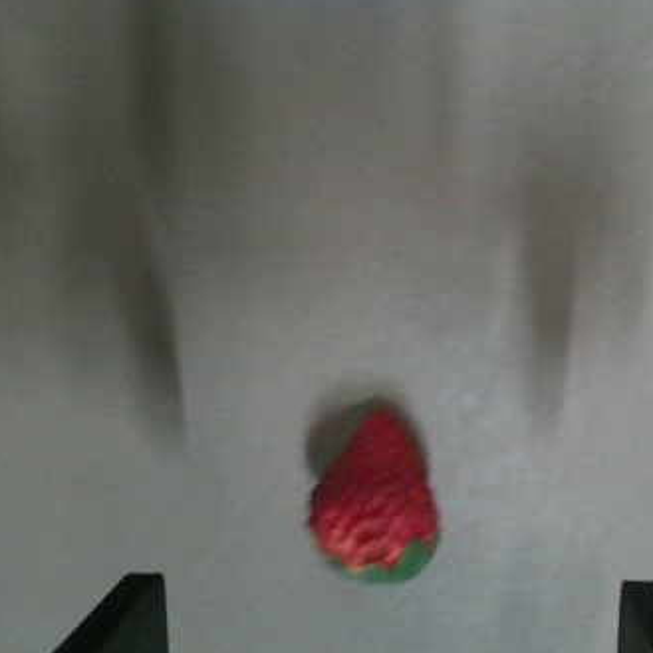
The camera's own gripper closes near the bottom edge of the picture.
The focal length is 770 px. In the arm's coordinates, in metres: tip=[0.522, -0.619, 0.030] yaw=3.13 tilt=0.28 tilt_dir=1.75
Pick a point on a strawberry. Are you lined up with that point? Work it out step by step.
Strawberry: at (372, 509)
Where the gripper would land: (394, 588)
Gap right in the image ≈ -0.004 m
Gap up in the image ≈ 0.020 m
Image right, in the arm's axes = (cos(yaw), sin(yaw)) = (cos(3.13), sin(3.13)) = (-1.000, 0.012)
Image up, in the arm's axes = (-sin(yaw), cos(yaw)) = (-0.012, -1.000)
Move = gap right × image right + gap up × image up = -0.004 × (-1.000, 0.012) + 0.020 × (-0.012, -1.000) = (0.004, -0.020) m
New position = tip + move = (0.522, -0.619) + (0.004, -0.020) = (0.526, -0.639) m
Distance to move = √(0.004² + (-0.020)²) = 0.02040 m
Lined up (within 0.02 m)? 0.02040 ≥ 0.02, so no
